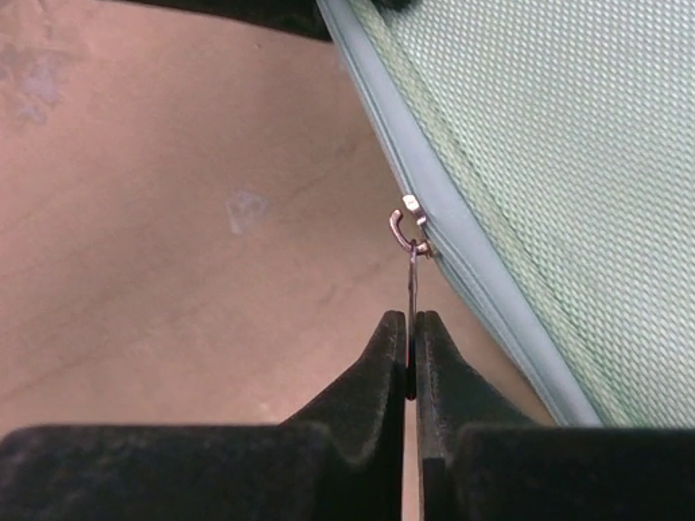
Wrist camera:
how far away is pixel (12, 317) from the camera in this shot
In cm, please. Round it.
I'd estimate 24 centimeters.
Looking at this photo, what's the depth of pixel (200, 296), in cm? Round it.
Roughly 22 centimeters.
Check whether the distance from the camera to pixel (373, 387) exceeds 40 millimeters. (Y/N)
Y
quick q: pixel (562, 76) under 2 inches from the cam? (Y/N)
N
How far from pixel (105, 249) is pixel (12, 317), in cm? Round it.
That's roughly 5 centimeters.
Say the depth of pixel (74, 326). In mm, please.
The depth is 236 millimeters.
